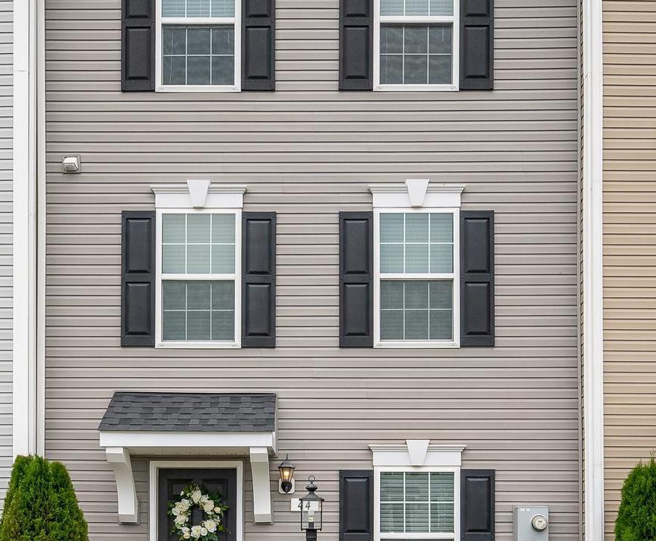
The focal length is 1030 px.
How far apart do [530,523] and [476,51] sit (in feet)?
14.9

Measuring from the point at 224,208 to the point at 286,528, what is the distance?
3.11 meters

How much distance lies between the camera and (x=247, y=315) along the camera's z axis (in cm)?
981

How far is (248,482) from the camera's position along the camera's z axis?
965 centimetres

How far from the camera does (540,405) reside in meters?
9.68

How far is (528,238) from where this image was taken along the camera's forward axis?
990 cm

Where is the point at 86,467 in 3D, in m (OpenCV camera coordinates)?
(-2.29, 1.87, 9.67)

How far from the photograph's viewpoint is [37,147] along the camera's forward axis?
32.8 ft

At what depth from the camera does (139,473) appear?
31.6ft

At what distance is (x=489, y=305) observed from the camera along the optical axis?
975 cm

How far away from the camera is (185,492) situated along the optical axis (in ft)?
31.6

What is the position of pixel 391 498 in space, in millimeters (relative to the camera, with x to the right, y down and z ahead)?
(606, 2159, 9585)

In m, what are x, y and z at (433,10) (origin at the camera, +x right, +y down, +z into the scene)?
(1.03, -2.51, 10.20)

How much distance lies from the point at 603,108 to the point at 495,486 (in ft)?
12.1

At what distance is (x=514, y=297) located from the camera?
9826mm

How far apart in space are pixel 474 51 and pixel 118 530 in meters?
5.70

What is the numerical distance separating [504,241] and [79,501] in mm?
4743

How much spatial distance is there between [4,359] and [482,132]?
5.02 metres
